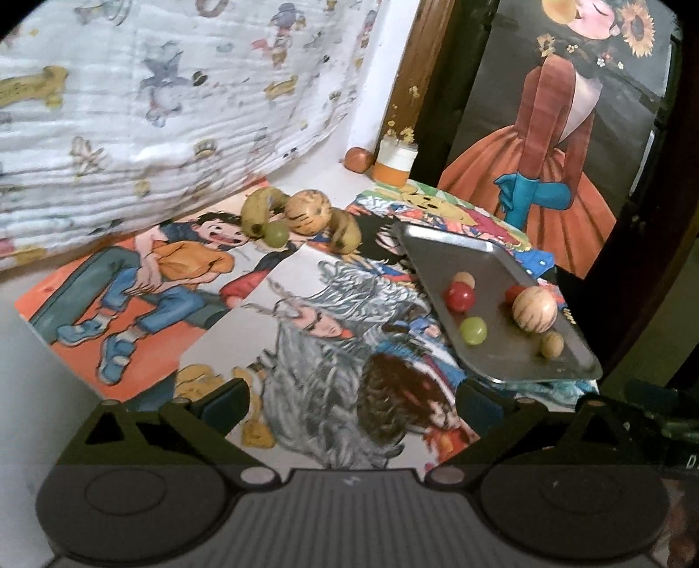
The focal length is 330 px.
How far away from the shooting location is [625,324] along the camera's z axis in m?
0.724

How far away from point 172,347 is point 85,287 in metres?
0.100

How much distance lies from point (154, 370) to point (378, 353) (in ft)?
0.491

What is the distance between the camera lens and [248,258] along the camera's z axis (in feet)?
0.958

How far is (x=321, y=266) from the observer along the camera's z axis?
1.016ft

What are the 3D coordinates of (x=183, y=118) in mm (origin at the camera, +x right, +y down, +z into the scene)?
(-145, -158, 219)

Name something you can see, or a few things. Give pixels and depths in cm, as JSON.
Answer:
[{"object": "striped melon", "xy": [534, 310], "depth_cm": 30.4}, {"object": "metal tray", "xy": [502, 354], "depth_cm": 27.7}, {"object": "picture-covered table", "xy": [131, 350], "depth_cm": 16.7}]

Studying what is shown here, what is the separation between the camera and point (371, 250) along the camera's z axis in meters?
0.377

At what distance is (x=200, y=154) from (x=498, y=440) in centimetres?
31.5

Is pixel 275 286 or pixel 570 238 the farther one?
pixel 570 238

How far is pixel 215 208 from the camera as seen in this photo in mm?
347

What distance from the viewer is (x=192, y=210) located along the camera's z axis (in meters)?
0.313

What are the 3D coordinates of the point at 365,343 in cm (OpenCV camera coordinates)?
(1.0, 3.0, 23.7)

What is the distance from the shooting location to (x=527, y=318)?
310mm

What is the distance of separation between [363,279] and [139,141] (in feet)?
0.789

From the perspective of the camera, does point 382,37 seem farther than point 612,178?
No

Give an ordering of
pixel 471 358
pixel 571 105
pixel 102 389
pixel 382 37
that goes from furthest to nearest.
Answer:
1. pixel 571 105
2. pixel 382 37
3. pixel 471 358
4. pixel 102 389

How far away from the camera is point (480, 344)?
0.280 m
